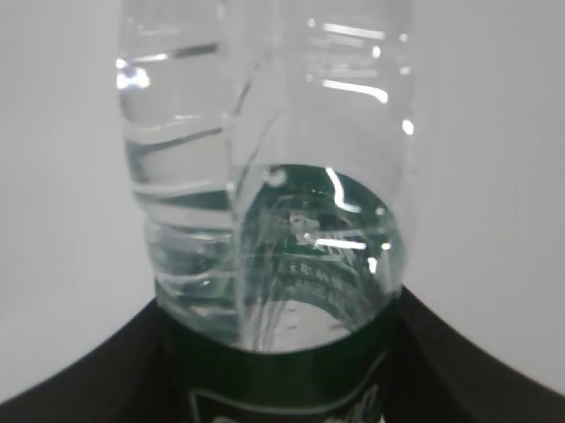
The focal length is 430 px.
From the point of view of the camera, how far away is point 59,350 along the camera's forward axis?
0.334 metres

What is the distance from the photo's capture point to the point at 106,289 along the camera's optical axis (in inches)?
16.07

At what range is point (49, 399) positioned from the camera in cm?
6.5

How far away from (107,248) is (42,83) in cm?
16.2

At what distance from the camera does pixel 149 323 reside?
0.090 m

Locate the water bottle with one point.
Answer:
(265, 175)

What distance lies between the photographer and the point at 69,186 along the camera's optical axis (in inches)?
13.59

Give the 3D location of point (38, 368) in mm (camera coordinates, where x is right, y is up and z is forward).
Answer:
(-174, -123, 309)

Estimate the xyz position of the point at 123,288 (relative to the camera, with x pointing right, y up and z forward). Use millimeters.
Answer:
(-164, -95, 442)

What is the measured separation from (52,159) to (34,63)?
0.068 metres

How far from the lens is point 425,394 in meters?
0.075

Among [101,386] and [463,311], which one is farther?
[463,311]

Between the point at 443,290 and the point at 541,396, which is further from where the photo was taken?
the point at 443,290

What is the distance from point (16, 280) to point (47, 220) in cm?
5.0

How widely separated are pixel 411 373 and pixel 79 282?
0.343 meters

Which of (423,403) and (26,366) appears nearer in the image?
(423,403)

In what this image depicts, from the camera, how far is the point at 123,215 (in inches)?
17.32

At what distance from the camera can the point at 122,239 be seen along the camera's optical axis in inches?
17.25
